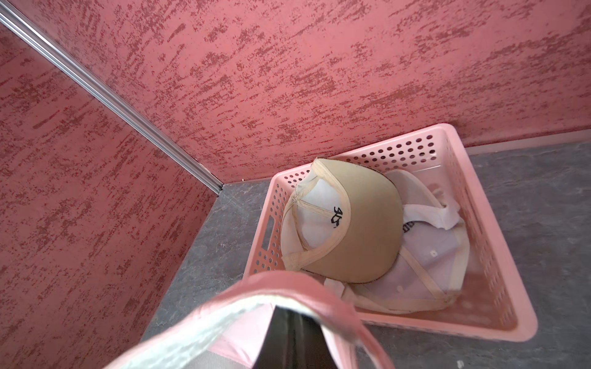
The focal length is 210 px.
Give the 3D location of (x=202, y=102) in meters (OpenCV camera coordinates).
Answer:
(-0.217, -0.176, 0.501)

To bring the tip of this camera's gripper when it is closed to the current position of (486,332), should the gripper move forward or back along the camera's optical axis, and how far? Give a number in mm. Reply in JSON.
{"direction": "forward", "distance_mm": 80}

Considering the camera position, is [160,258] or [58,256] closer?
[58,256]

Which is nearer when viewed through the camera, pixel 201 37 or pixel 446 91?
pixel 446 91

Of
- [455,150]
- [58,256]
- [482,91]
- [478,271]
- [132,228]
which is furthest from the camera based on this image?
[132,228]

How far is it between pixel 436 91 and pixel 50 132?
0.82 m

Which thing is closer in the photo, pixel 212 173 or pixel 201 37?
pixel 201 37

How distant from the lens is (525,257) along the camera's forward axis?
0.802 ft

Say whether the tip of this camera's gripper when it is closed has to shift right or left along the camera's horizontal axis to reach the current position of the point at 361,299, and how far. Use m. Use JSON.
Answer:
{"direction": "right", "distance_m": 0.097}

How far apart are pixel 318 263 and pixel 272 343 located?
28.8 cm

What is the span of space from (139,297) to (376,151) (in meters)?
0.74

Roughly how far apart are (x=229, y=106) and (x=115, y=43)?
261 mm

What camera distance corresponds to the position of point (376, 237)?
31.9 centimetres

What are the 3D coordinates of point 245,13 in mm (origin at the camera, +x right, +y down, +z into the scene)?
(-71, -238, 316)

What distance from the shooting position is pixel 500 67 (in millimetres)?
275

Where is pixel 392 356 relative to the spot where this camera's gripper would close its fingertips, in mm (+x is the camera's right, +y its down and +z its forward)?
(125, 154, 163)

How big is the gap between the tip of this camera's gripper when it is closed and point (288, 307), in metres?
0.02

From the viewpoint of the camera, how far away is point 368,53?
12.19 inches

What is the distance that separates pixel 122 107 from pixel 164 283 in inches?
20.18

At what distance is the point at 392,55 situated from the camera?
302 millimetres

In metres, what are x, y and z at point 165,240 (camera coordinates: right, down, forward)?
(-0.412, 0.183, 0.673)

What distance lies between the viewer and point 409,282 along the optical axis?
278 millimetres

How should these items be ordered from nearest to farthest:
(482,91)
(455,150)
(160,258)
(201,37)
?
1. (455,150)
2. (482,91)
3. (201,37)
4. (160,258)

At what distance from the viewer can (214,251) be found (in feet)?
1.90

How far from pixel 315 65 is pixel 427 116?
21.1cm

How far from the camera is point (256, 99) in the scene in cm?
44.2

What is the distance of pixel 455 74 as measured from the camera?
0.978 feet
